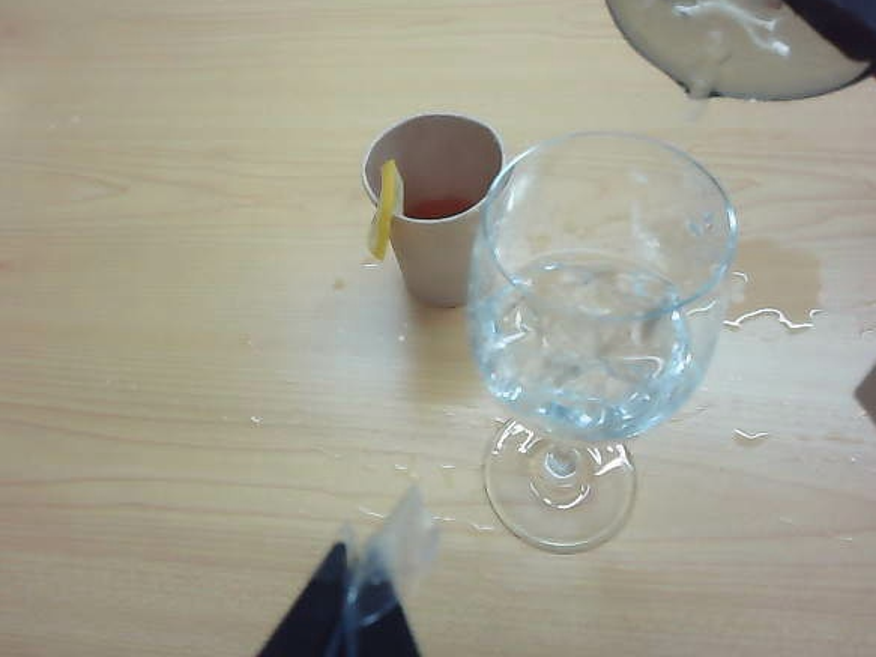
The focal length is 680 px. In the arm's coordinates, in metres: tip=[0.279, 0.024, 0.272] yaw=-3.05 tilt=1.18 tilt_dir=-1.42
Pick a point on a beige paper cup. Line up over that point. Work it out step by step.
Beige paper cup: pixel (438, 206)
Spot straight below the gripper: below the image
Gap right in the image ≈ -0.010 m
Gap up in the image ≈ 0.268 m
Image right, in the arm's axes = (cos(yaw), sin(yaw)) = (cos(-3.05), sin(-3.05)) = (-0.996, -0.091)
Image up, in the arm's axes = (-sin(yaw), cos(yaw)) = (0.091, -0.996)
Move = gap right · image right + gap up · image up = -0.010 · (-0.996, -0.091) + 0.268 · (0.091, -0.996) = (0.034, -0.266) m
Target = tip + move = (0.279, 0.024) + (0.034, -0.266) = (0.313, -0.242) m
Distance to move = √(0.034² + (-0.266)²) = 0.268 m
Lined up already (within 0.02 m)? 0.268 ≥ 0.02, so no
